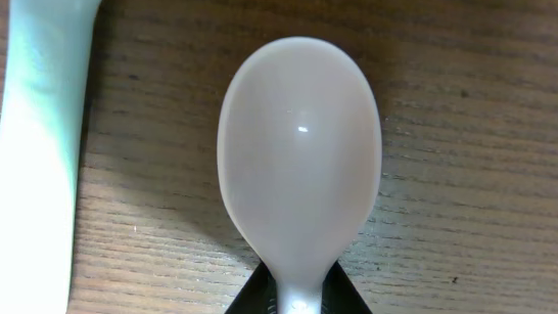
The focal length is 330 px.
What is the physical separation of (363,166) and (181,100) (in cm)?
4.1

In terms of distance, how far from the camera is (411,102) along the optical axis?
0.07 metres

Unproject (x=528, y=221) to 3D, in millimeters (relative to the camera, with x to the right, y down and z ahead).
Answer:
(66, 17, 83)

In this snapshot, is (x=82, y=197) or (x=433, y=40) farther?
(x=82, y=197)

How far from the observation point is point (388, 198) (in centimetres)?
8.0

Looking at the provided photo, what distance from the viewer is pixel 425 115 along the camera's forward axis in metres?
0.07

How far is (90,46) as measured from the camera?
0.204 feet

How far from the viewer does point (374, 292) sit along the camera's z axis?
99 millimetres

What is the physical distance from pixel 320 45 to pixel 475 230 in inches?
2.56

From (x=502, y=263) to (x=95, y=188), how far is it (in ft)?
0.37

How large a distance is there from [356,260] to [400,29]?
0.06 metres

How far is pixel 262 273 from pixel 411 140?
48 mm

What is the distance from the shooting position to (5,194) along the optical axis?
3.01 inches

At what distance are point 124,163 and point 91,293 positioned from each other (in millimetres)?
52

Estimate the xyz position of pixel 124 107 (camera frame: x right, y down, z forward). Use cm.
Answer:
(-3.2, -1.0, 7.0)

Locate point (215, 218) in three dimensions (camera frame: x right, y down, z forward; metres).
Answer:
(-0.016, 0.016, 0.085)

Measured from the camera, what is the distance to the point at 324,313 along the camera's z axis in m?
0.08

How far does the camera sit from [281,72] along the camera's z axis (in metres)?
0.06

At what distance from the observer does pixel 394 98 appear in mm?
67

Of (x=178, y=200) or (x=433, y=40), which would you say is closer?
(x=433, y=40)
